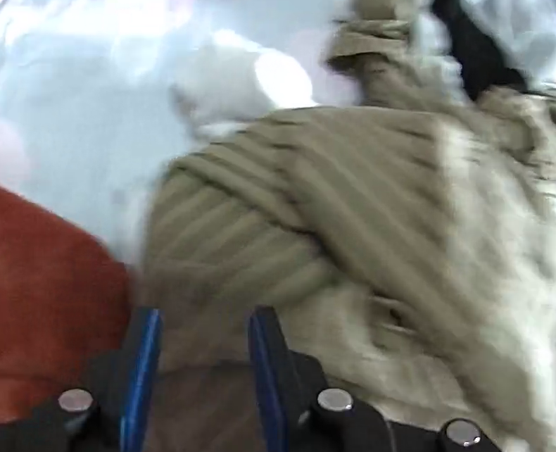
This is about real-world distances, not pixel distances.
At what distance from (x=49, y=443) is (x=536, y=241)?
0.184 metres

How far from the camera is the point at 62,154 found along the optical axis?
258mm

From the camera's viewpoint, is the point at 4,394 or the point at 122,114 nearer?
the point at 4,394

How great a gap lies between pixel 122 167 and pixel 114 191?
1.7 cm

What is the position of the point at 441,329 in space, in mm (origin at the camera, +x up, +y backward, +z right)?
(-37, -146, 60)

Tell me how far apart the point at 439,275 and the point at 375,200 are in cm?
3.7

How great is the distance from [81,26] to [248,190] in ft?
0.712

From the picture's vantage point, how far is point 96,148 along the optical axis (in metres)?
0.266

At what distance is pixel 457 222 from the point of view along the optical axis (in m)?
0.157

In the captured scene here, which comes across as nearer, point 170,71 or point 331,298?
point 331,298

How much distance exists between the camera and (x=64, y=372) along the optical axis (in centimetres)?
22.6

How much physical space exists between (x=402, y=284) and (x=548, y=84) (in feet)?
0.856

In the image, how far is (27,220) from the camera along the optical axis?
0.235 metres

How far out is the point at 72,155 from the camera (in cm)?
26.0

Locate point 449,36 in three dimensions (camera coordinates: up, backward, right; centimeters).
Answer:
(14.6, -30.6, 14.2)

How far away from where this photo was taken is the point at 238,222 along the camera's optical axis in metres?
0.172

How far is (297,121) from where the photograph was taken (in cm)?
18.5

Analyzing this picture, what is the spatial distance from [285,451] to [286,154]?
0.129 metres

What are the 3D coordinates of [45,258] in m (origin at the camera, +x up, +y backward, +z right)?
(-0.021, -0.236, -0.139)

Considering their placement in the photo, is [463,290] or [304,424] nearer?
[304,424]

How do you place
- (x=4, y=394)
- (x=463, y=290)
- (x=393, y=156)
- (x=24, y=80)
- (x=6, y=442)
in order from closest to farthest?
(x=6, y=442)
(x=463, y=290)
(x=393, y=156)
(x=4, y=394)
(x=24, y=80)

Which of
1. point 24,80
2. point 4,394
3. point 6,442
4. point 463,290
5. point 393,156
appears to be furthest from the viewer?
point 24,80

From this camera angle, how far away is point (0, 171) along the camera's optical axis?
24.1cm
